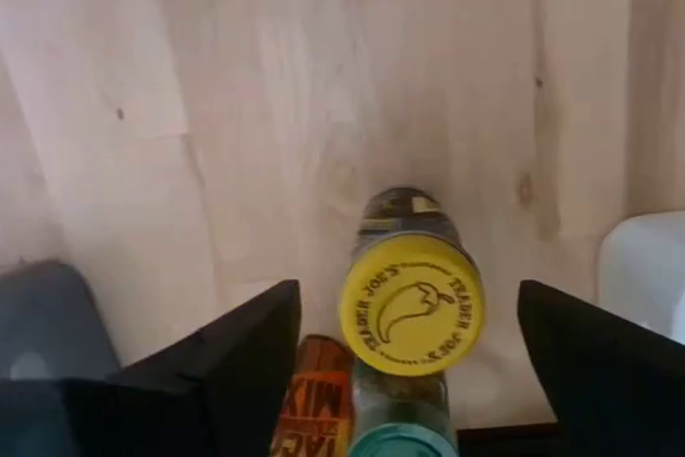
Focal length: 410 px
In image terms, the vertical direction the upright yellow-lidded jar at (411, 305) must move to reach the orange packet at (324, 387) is down.
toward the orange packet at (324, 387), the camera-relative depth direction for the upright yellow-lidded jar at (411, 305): farther
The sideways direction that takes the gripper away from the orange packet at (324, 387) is right.
